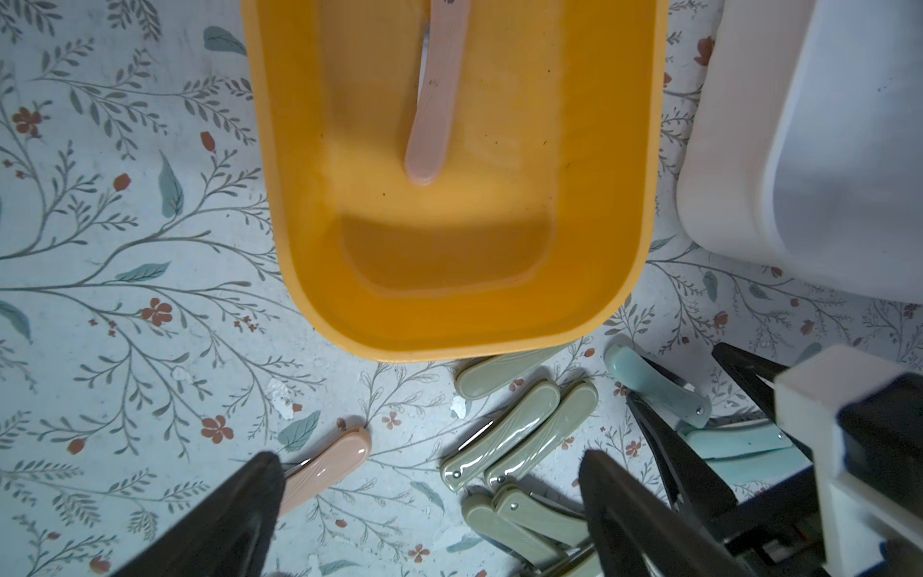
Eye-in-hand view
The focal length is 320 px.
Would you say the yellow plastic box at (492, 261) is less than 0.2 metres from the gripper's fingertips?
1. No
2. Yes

2

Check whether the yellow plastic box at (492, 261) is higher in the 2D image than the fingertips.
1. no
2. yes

2

